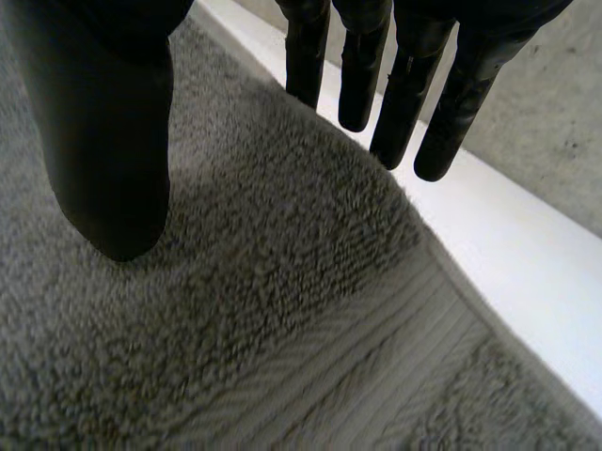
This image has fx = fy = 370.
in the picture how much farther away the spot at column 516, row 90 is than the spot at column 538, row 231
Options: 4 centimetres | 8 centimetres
8 centimetres
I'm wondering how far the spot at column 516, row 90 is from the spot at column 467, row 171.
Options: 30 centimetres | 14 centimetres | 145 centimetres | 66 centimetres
14 centimetres
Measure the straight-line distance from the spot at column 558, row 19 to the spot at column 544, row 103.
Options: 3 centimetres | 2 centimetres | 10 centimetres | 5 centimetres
10 centimetres
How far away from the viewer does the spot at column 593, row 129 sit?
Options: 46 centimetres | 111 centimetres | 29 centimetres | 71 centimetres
46 centimetres
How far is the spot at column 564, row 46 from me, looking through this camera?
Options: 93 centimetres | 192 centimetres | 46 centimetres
46 centimetres
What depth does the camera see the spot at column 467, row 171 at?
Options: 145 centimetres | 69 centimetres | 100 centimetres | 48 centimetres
48 centimetres
